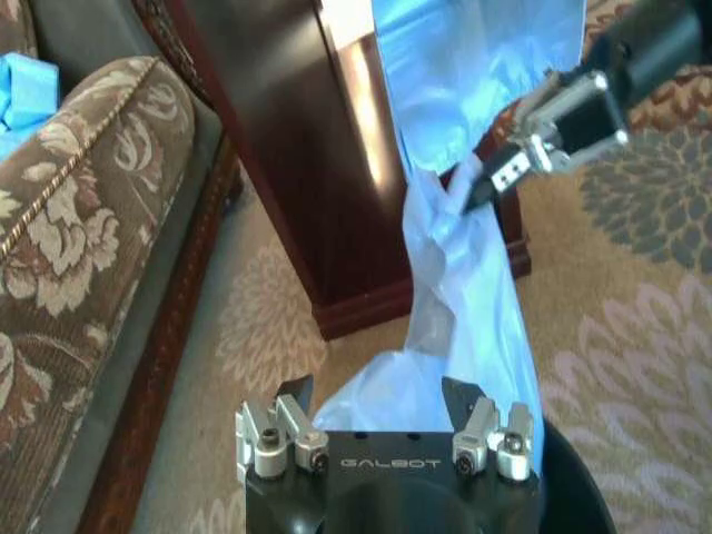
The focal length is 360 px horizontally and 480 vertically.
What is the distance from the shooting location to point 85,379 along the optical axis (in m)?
0.53

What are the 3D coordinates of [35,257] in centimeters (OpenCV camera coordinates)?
(-46.8, -1.5, 51.8)

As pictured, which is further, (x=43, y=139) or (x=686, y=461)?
(x=43, y=139)

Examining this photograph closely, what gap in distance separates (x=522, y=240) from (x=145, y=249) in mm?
722

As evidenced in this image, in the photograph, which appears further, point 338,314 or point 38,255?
point 338,314

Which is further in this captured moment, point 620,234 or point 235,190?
point 235,190

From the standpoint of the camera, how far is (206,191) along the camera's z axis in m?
1.10

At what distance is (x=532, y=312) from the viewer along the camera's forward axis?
0.66 meters

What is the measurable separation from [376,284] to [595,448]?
40.8 centimetres

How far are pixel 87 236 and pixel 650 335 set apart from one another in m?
0.91

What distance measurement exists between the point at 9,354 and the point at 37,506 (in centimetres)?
14.6

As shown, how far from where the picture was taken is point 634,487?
46.3 centimetres

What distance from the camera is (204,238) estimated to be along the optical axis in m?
1.02

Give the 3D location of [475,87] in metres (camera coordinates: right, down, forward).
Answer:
(0.167, -0.201, 0.526)

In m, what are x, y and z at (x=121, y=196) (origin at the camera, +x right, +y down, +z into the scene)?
(-0.446, -0.105, 0.674)

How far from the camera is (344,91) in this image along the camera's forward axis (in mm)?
552

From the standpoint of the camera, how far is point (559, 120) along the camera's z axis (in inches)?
10.83

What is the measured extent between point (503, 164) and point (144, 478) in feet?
2.40

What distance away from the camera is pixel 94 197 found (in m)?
0.63

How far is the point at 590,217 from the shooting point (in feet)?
2.39

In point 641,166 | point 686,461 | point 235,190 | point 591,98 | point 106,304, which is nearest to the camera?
point 591,98

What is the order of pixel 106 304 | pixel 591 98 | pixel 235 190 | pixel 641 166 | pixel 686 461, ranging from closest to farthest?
pixel 591 98 < pixel 686 461 < pixel 106 304 < pixel 641 166 < pixel 235 190

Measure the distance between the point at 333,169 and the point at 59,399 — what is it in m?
0.46
